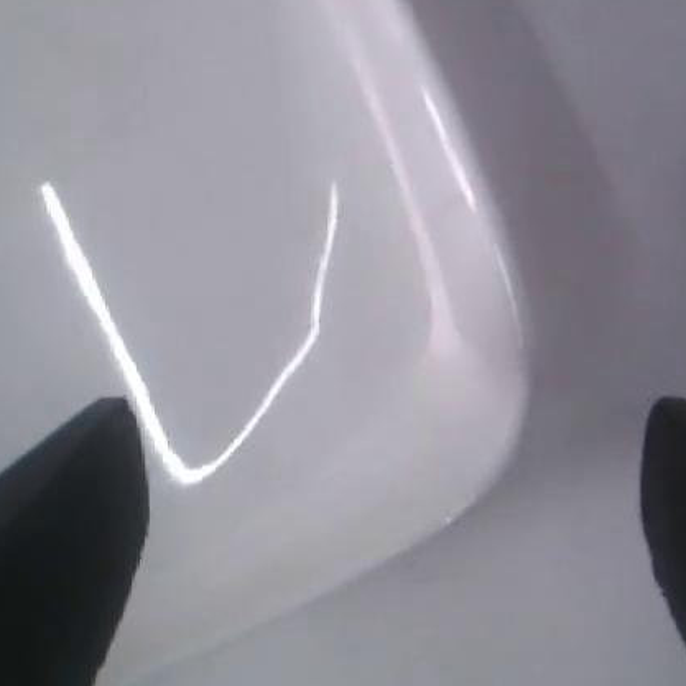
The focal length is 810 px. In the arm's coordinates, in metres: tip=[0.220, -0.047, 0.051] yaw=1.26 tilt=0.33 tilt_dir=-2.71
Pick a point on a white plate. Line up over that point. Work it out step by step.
White plate: at (173, 175)
Spot straight below the gripper: (437, 408)
Gap right in the picture ≈ -0.059 m
Gap up in the picture ≈ 0.049 m
Picture right, in the arm's axes = (cos(yaw), sin(yaw)) = (cos(1.26), sin(1.26)) = (0.306, 0.952)
Picture up, in the arm's axes = (-sin(yaw), cos(yaw)) = (-0.952, 0.306)
Move = gap right · picture right + gap up · picture up = -0.059 · (0.306, 0.952) + 0.049 · (-0.952, 0.306) = (-0.065, -0.041) m
New position = tip + move = (0.220, -0.047) + (-0.065, -0.041) = (0.155, -0.088) m
Distance to move = √((-0.065)² + (-0.041)²) = 0.077 m
Already lined up (within 0.02 m)? 0.077 ≥ 0.02, so no
